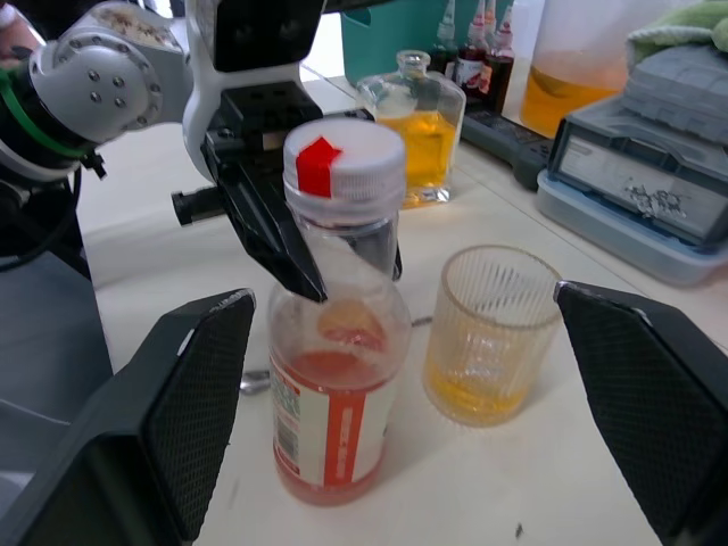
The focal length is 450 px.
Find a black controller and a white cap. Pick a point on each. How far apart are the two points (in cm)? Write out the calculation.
Black controller: at (524, 148), depth ≈ 48.3 cm
White cap: at (342, 162), depth ≈ 12.8 cm
Difference in the image plane ≈ 20.7 cm
Depth difference = 48.3 − 12.8 = 35.5 cm
Straight-line distance = √(difference in the image plane² + depth difference²) = √(20.7² + 35.5²) = 41.1 cm
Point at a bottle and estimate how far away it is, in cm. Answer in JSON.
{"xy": [444, 56], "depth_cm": 57.9}
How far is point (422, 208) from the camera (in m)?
0.467
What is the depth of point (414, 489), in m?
0.244
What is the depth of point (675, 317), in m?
0.073
